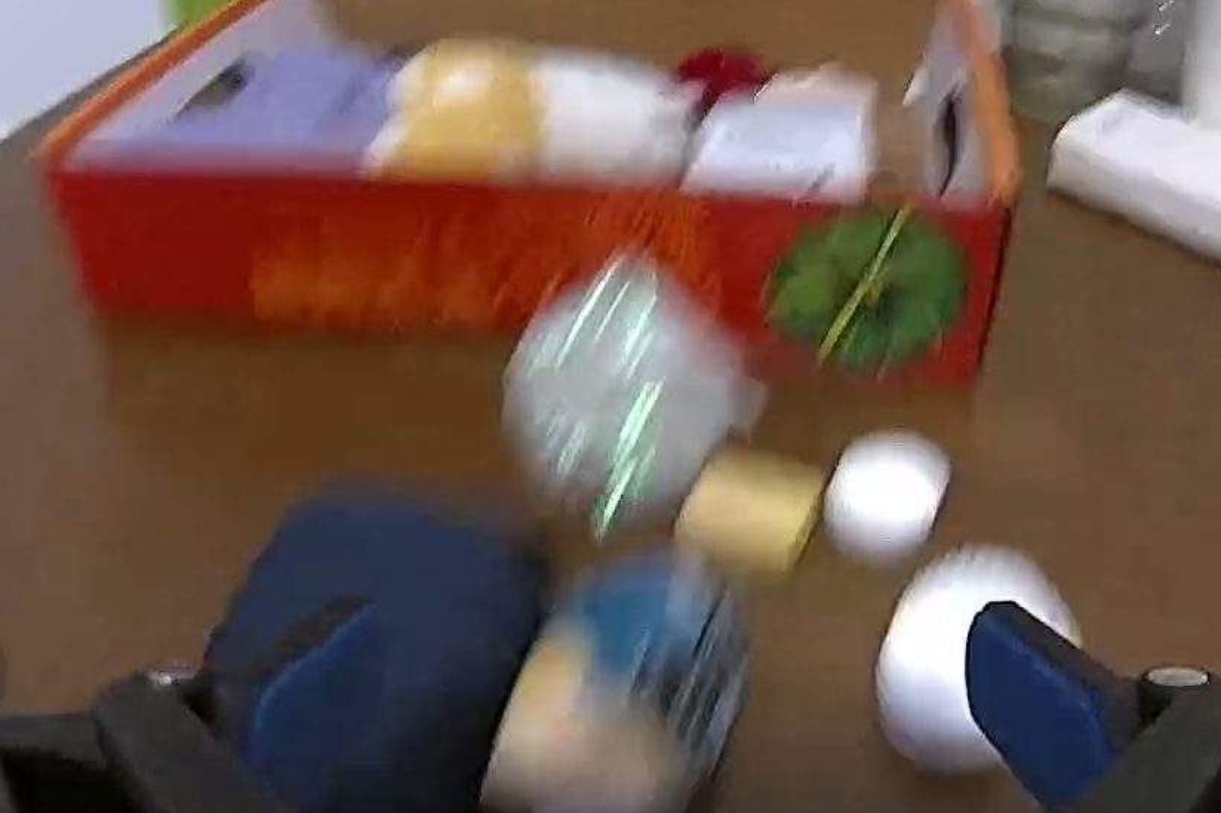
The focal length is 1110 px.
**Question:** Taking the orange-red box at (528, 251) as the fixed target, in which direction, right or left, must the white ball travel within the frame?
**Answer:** left

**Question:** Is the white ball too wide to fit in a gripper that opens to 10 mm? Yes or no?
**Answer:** yes

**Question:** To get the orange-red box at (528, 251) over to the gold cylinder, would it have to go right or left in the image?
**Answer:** right

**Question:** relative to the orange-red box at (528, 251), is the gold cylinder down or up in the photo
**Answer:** down

